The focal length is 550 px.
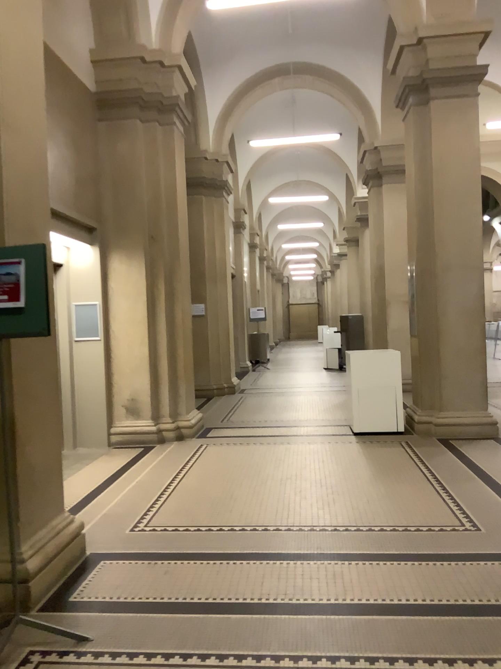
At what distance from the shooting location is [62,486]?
3596 millimetres

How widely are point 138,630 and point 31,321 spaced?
1524 mm

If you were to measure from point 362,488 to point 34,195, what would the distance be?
10.6 feet

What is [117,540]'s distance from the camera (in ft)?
12.1

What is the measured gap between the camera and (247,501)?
4320 mm

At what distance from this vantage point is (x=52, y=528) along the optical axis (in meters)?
3.25

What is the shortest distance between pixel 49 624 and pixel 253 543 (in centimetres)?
136

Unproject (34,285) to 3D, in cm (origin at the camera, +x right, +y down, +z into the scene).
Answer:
(-94, -21, 240)

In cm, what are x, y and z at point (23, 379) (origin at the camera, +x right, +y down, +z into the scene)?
(-123, 25, 298)

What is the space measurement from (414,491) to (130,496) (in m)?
2.29

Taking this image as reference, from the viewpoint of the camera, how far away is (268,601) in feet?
9.30

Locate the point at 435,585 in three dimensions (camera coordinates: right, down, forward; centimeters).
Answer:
(98, 134, 294)

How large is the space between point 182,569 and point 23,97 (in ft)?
9.15

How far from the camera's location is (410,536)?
141 inches

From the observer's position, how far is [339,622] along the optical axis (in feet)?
8.57

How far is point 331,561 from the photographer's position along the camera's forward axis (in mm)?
3268

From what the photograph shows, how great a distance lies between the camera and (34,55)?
10.1 feet
